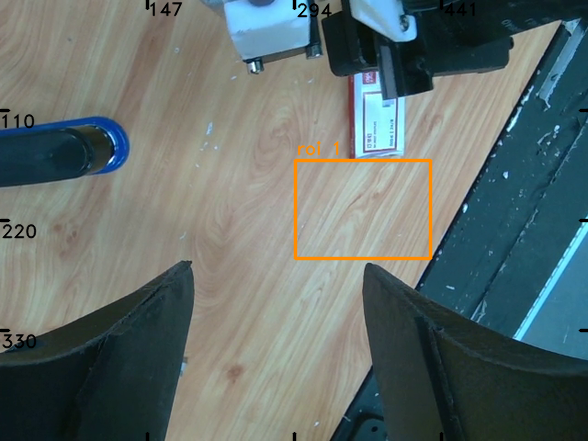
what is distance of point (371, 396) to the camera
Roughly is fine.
367 mm
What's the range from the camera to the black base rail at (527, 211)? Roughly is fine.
349 mm
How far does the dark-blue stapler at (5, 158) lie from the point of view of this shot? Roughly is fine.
201 mm
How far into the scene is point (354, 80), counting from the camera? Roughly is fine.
278 mm
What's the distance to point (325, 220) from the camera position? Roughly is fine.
313 mm
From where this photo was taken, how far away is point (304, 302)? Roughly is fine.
327 mm
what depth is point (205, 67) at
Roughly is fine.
264 mm
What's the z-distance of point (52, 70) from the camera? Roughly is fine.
244 mm
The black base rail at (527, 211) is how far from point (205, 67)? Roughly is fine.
291 mm
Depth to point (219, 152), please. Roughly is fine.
280 mm
